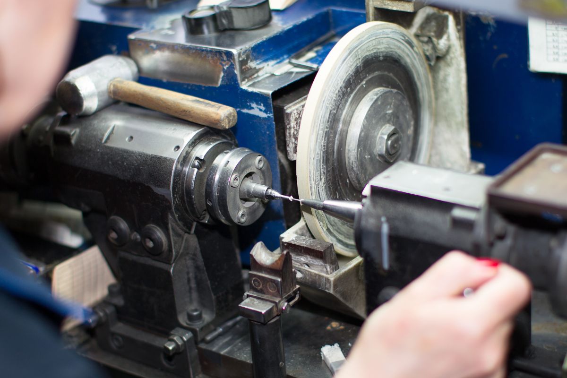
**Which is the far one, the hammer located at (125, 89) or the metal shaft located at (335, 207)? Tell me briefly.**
The hammer is farther.

